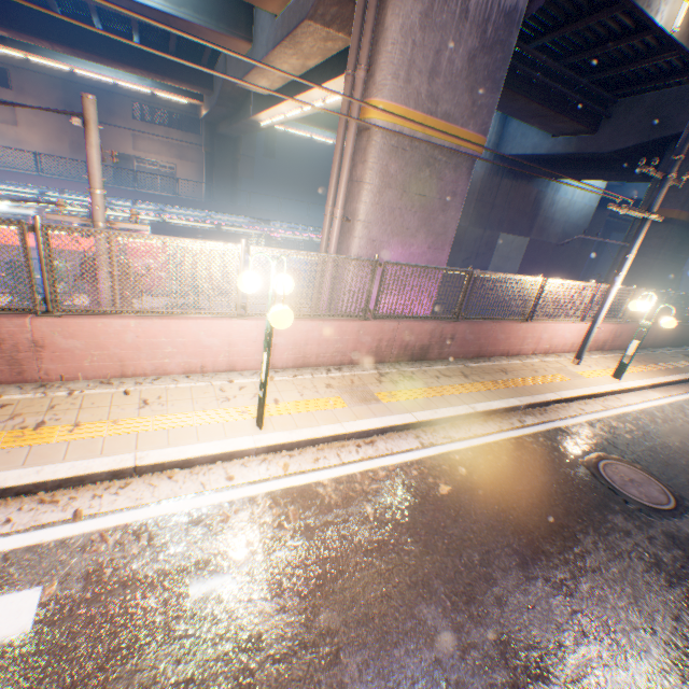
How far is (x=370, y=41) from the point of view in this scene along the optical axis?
6688 millimetres

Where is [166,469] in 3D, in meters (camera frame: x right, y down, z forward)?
(-2.14, 1.51, 4.14)

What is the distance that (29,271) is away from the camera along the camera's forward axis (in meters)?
4.31

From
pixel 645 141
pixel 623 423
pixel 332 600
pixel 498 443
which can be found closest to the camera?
pixel 332 600

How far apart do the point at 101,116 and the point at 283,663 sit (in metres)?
48.9

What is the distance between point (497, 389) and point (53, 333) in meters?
7.99

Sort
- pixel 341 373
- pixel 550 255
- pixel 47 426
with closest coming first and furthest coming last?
1. pixel 47 426
2. pixel 341 373
3. pixel 550 255

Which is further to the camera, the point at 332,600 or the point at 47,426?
the point at 47,426

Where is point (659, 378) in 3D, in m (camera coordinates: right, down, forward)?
(9.46, 1.02, 10.35)

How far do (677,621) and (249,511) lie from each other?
4.71 metres

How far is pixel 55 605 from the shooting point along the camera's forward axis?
2789 millimetres

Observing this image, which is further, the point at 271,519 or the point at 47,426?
the point at 47,426

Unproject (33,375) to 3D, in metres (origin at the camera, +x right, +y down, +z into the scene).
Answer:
(-4.36, 0.43, 4.83)

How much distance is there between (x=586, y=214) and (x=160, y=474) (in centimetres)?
3146

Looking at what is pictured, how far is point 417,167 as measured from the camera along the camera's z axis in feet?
25.6

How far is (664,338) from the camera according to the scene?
13.7m

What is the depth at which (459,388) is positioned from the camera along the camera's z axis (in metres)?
7.28

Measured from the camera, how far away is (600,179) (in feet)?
56.5

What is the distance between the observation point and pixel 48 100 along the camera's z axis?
111ft

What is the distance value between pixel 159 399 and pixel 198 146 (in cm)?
4504

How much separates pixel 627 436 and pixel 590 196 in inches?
979

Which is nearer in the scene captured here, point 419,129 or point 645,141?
point 419,129

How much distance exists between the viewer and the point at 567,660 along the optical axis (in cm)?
310
